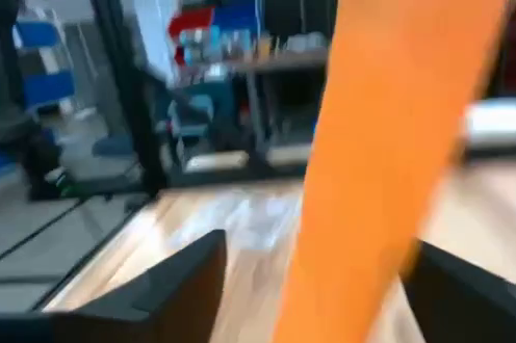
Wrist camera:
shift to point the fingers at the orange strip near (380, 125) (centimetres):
right by 1.4; up by 4.1
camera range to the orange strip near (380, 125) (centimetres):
8.6
